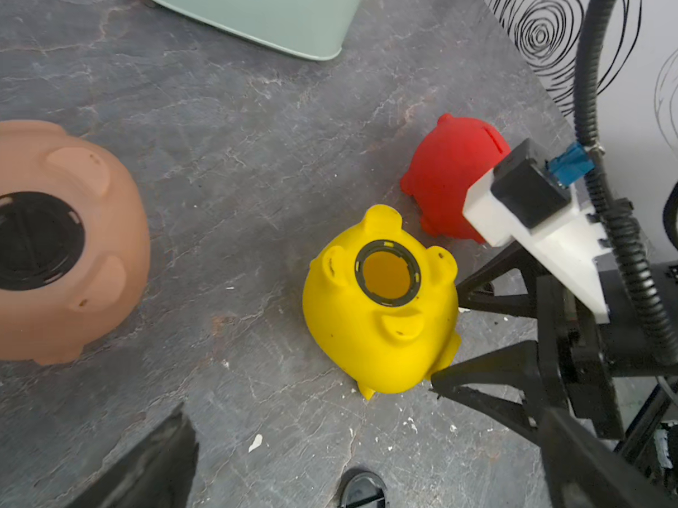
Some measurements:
If someone behind the camera can't find the red pig at (449,177), should I say check to the right or left of the pink pig at (19,245)?
Right
If a hook dragged the pink pig at (19,245) horizontally until it lined up with the picture's centre, would it move right or left?
Right
Advising a photographer using on-camera flash on two matching objects: which risks being underexposed, the pink pig at (19,245) or the red pig at (449,177)?
The red pig
After a vertical cut through the gripper's center, which piece, left or right, should I keep to get rid of the red pig at (449,177)?
Left
